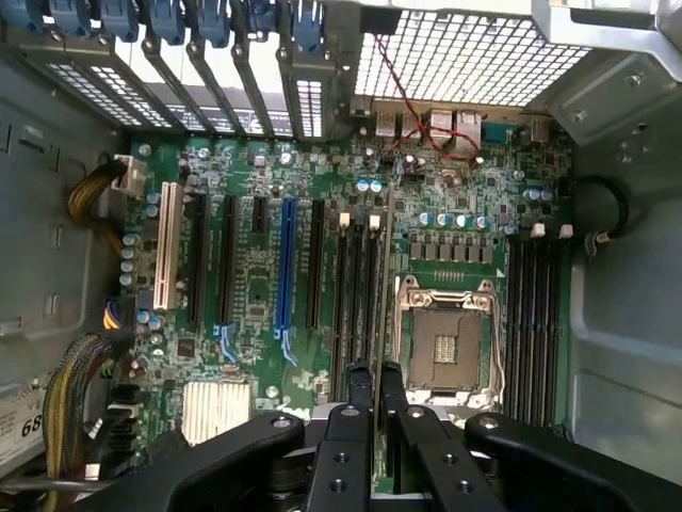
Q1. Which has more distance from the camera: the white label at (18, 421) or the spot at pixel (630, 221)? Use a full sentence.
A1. Seen from the camera, of the spot at pixel (630, 221) and the white label at (18, 421) the further one is the spot at pixel (630, 221).

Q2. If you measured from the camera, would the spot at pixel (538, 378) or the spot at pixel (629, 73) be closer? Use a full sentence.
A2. From the camera's viewpoint, the closer of the spot at pixel (538, 378) and the spot at pixel (629, 73) is the spot at pixel (629, 73).

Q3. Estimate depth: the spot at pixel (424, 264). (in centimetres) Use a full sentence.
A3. From the viewpoint of this photo, the spot at pixel (424, 264) is 30.2 cm away.

